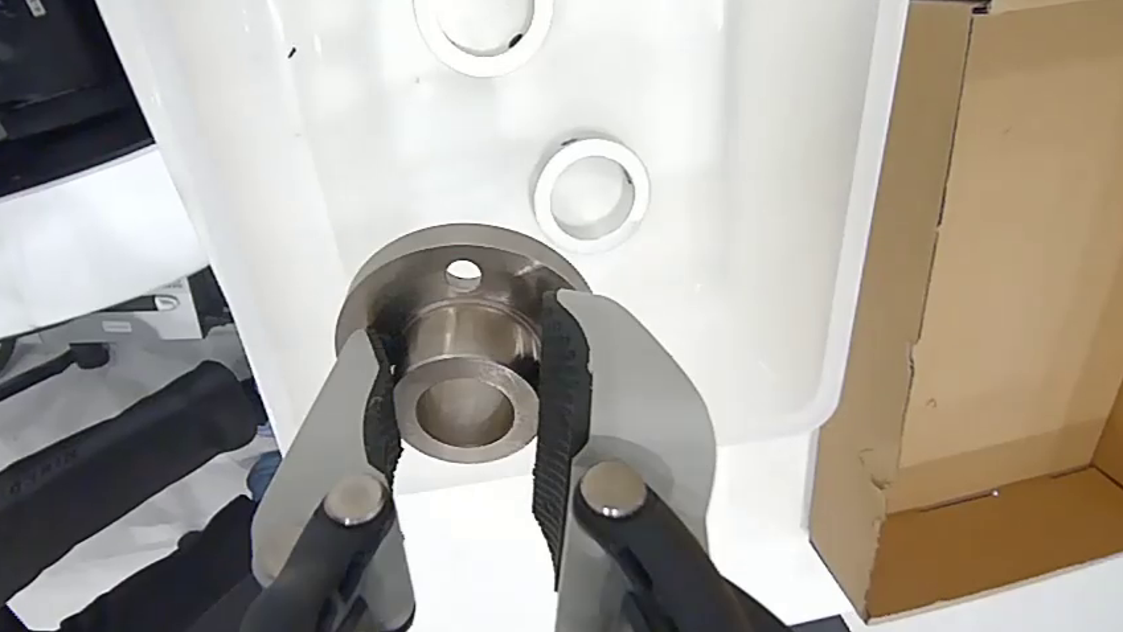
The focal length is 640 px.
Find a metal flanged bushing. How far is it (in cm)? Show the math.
Position in the image: (454, 299)
Edges: (414, 446), (488, 227)
Apparent span = sqrt((488 - 414)^2 + (446 - 227)^2) = 231 px
Actual span: about 4.8 cm
Distance = focal length * actual span / apparent span = 640 * 4.8 / 231 = 13.3 cm
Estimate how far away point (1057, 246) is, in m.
0.317
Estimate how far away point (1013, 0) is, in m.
0.188
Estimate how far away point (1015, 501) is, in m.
0.395
